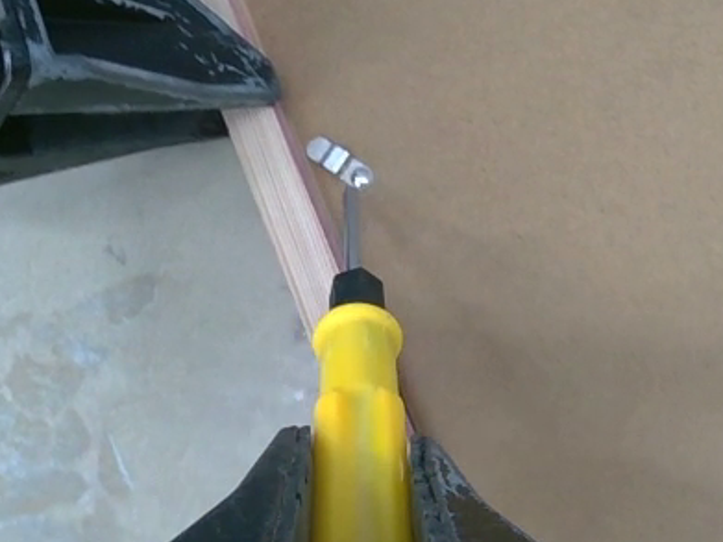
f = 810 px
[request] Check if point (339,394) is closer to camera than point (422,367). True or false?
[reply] true
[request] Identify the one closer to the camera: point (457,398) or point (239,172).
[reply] point (457,398)
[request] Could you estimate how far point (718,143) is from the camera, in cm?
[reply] 21.7 cm
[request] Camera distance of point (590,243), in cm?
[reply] 21.9 cm
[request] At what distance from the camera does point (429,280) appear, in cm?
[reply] 23.2 cm
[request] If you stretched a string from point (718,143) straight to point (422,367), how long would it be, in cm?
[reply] 10.1 cm
